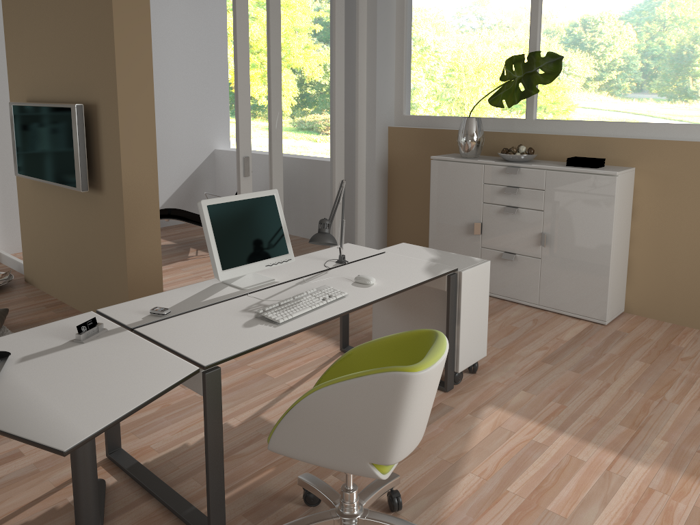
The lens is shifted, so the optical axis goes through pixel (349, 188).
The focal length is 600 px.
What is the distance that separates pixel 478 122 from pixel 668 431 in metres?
2.65

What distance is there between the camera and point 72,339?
227 cm

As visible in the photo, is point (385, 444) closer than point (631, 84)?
Yes

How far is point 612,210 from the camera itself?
412 cm

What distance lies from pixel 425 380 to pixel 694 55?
3463 mm

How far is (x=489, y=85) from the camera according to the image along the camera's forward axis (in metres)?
5.17

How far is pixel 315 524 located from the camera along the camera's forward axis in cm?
207

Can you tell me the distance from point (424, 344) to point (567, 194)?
2621mm

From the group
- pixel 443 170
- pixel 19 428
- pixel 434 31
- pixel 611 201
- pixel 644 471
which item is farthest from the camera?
pixel 434 31

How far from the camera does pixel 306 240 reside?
17.4ft

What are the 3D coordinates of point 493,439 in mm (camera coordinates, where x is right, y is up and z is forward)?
(676, -1189, 2840)

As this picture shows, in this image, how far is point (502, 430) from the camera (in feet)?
9.59

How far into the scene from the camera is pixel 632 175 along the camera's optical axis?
14.2 ft

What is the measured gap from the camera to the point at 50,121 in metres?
4.18

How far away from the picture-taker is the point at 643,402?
10.5 ft

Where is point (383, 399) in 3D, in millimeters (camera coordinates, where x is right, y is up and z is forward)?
(100, -639, 1819)

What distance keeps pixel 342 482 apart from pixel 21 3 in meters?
4.17

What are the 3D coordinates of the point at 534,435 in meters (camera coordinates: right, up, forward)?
(0.88, -1.18, 2.88)

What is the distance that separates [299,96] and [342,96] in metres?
0.50

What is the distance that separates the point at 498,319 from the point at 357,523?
2531mm

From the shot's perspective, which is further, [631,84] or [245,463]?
[631,84]

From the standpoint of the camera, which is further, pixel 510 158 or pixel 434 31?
pixel 434 31

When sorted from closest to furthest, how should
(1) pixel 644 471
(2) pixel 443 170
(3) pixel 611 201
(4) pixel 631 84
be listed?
(1) pixel 644 471, (3) pixel 611 201, (4) pixel 631 84, (2) pixel 443 170
